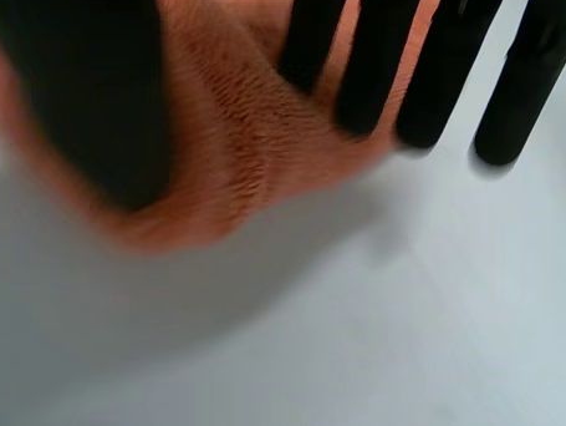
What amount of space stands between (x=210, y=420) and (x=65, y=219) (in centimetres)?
6.5

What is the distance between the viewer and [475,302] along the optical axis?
0.673ft

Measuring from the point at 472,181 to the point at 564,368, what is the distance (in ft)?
0.323

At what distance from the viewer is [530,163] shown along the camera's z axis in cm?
29.4

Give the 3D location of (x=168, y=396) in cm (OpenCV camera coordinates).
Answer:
(-2.8, 4.6, 12.7)

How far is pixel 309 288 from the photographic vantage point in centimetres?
16.3

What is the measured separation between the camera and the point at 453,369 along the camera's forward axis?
0.593 ft

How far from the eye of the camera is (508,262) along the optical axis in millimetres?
232

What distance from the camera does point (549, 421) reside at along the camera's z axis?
0.196 m

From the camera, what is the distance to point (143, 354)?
129 mm

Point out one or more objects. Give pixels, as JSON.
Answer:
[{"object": "fuzzy orange cloth", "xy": [243, 116]}]

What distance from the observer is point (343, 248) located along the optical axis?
0.179 m

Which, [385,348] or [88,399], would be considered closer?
[88,399]

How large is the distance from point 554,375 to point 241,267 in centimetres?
15.6

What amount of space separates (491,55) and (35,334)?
13.16 inches

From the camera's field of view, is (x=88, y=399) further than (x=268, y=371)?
No

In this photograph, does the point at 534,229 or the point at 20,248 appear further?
the point at 534,229

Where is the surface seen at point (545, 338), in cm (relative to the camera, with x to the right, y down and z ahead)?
(12.3, 5.9, 22.1)
